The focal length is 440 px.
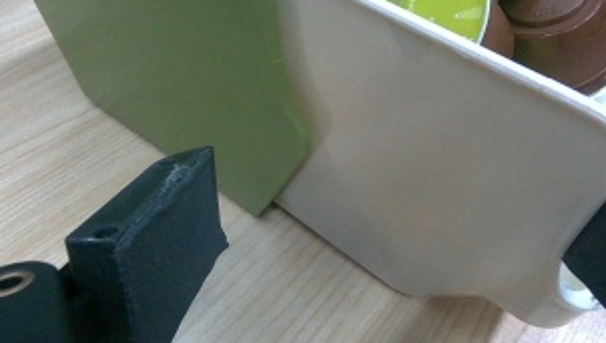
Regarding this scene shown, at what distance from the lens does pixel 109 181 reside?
0.666 ft

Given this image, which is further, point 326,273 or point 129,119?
point 129,119

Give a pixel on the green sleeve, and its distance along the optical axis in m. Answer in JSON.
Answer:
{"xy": [165, 41], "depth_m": 0.139}

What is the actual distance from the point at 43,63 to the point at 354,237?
0.683 ft

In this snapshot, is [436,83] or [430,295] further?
[430,295]

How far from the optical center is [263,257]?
177 millimetres

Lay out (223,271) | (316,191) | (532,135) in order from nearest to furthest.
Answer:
(532,135) → (316,191) → (223,271)

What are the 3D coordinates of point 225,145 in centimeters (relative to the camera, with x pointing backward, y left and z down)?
(-15.9, 2.7, -0.9)

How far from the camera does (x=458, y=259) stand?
0.114 m

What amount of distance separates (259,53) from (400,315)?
10.7 cm

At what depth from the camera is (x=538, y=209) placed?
0.082 meters

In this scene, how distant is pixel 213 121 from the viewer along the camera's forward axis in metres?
0.153

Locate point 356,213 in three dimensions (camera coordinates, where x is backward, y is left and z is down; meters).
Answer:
(-0.146, -0.018, 0.014)

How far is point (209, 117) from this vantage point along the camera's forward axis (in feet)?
0.503

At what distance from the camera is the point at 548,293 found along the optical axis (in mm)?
96

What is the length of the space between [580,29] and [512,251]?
8.4 centimetres

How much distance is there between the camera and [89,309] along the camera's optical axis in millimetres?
67

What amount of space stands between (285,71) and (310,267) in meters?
0.090
